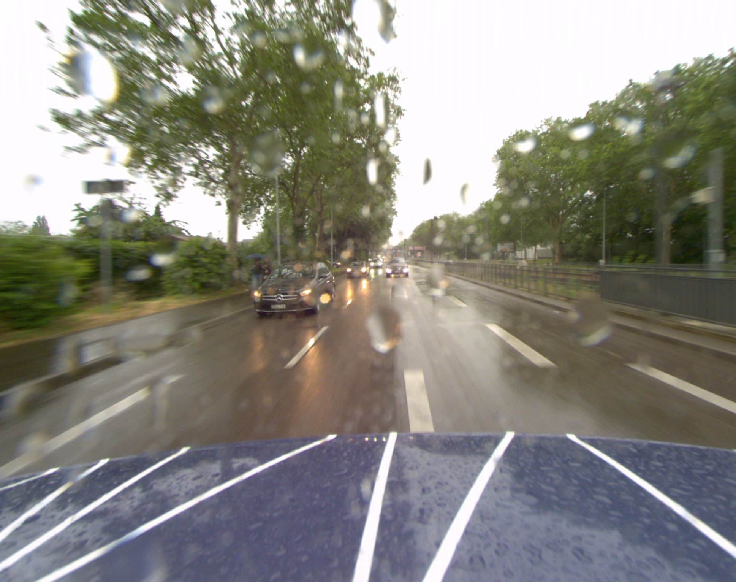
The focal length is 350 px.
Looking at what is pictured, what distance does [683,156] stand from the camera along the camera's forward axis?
26925 mm

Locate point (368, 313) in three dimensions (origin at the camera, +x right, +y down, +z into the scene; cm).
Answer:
(6, 66, 1074)

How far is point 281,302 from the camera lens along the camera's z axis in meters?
9.62

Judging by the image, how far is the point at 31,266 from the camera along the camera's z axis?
24.0 feet

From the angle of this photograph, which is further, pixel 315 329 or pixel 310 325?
pixel 310 325

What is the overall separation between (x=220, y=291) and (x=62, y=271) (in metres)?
8.50

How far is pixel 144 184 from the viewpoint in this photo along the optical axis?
18.5m

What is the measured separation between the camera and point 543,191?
43391 mm

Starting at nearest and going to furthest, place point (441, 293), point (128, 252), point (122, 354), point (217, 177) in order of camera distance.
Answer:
point (122, 354) < point (441, 293) < point (128, 252) < point (217, 177)

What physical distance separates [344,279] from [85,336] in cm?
2047

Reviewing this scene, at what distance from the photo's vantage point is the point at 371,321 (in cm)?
932

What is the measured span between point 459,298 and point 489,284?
4.31 metres

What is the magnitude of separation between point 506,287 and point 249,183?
2336 cm

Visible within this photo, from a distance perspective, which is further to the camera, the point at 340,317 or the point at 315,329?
the point at 340,317

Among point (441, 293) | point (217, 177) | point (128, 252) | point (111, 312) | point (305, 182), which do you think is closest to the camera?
point (111, 312)

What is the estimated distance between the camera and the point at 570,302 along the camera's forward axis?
382 inches

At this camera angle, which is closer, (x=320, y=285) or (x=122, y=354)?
(x=122, y=354)

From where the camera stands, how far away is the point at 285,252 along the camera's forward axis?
24.3 meters

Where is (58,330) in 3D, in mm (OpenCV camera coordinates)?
(-6519, 797, 7992)

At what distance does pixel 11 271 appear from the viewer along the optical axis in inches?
272

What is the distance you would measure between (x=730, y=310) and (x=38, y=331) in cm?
1218

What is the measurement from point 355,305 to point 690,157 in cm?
3443

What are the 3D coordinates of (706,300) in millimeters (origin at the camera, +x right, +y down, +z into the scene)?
(5471, 152, 5203)
